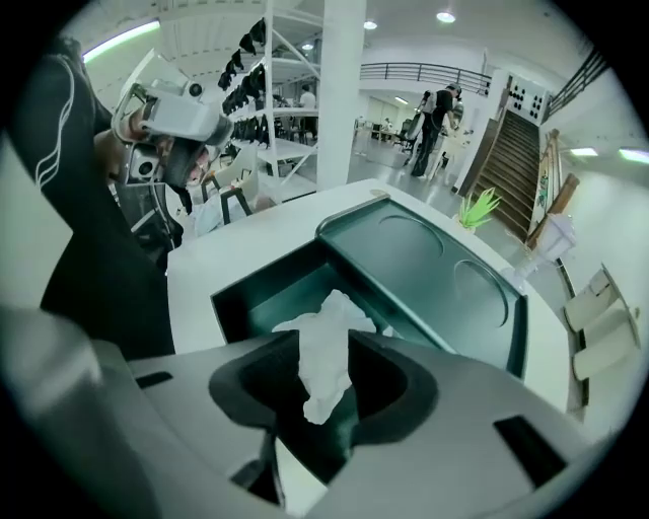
Compare the depth of the surface at (438, 206) and the surface at (417, 298); which is closer to the camera? surface at (417, 298)
Compare the depth of the surface at (332, 176) and the surface at (322, 297); which is closer to the camera? surface at (322, 297)
Compare the depth of the surface at (389, 202) and the surface at (446, 142); which is closer to the camera? surface at (389, 202)
If I'm looking through this camera, how far away is the surface at (350, 133), in centimetres? 115.5
Length of the straight line joining the surface at (350, 133) and the surface at (389, 202), in centimetres? 141.5
